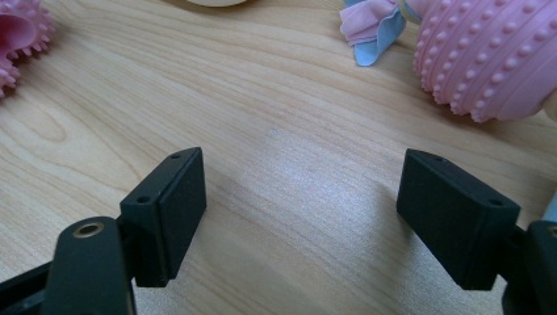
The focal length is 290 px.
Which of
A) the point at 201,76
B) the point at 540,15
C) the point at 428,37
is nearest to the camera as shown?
the point at 540,15

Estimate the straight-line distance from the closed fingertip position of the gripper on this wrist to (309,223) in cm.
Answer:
2.1

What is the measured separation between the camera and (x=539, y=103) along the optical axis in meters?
0.092

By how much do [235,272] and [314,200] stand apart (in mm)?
37

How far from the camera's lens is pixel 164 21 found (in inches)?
5.99

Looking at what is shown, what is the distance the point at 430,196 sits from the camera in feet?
0.248

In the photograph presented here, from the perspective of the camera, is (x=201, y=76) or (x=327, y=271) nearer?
(x=327, y=271)

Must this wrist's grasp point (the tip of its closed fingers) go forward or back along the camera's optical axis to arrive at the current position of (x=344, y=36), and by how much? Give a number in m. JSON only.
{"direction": "forward", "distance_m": 0.027}

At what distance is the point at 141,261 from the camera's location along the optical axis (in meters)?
0.062

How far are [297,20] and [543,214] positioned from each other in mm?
136

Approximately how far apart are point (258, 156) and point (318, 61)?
2.33 inches

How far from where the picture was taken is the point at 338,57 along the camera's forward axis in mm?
139

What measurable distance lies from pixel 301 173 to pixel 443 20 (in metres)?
0.072

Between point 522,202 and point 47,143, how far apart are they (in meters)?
0.185

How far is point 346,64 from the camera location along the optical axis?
13.6cm

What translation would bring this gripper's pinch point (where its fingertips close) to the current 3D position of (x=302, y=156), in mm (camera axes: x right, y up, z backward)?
(1, 7, -1)

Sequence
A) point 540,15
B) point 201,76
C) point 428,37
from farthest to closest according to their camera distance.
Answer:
1. point 201,76
2. point 428,37
3. point 540,15

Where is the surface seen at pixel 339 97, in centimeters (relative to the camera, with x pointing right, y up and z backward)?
(2.7, 2.6, -12.7)

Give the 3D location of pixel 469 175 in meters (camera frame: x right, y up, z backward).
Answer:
(0.048, -0.005, -0.071)

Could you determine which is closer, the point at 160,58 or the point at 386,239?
the point at 386,239

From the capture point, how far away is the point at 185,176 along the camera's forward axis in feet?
0.240

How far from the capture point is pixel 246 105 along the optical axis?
4.93 inches

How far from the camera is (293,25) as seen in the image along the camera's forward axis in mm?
150

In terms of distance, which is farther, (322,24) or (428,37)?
(322,24)

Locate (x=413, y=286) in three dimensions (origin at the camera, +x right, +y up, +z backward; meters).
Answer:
(0.043, -0.041, -0.091)

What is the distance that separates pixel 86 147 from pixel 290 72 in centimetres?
9.3

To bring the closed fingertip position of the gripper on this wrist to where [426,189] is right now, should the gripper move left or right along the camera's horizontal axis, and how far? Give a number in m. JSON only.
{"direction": "right", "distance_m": 0.031}
